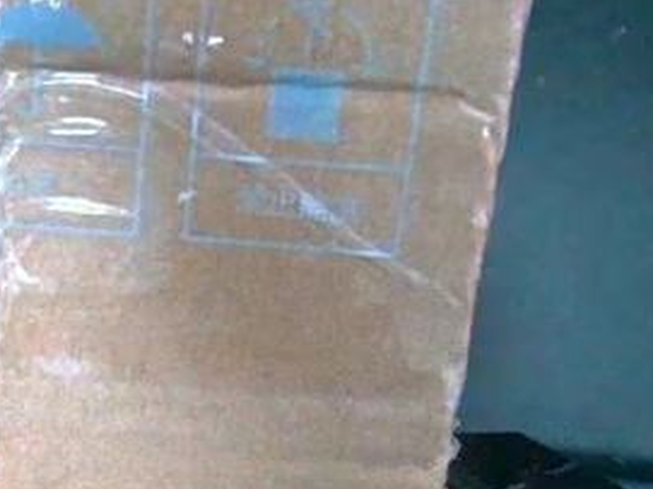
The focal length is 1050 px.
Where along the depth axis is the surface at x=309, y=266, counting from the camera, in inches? 4.6 inches
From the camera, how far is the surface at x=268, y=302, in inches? 4.6 inches
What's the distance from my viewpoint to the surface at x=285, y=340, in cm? 11.7 centimeters
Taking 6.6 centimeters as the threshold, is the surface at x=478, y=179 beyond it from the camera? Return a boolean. True
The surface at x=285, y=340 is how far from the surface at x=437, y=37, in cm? 3.5 centimeters
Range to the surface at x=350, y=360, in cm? 11.8 centimeters
